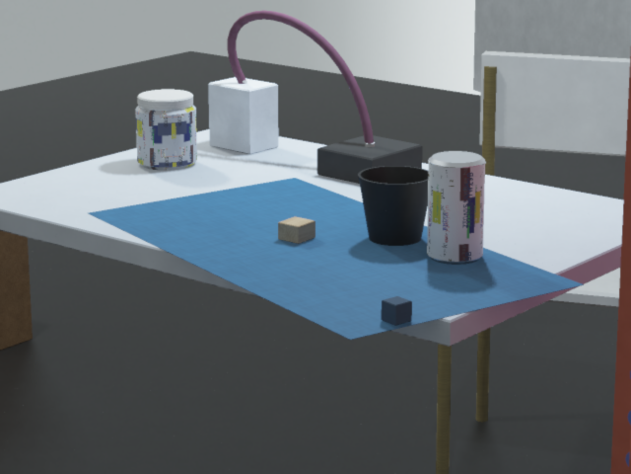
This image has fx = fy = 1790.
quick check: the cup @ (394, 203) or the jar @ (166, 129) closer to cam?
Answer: The cup, I think.
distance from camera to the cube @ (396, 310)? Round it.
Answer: It's roughly 6 feet from the lens.
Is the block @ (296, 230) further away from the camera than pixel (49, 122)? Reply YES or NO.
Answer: NO.
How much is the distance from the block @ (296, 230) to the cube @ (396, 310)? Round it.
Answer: Estimated: 1 foot.
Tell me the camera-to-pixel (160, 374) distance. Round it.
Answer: Estimated at 14 feet.
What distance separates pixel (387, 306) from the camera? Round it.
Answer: I'd say 6 feet.
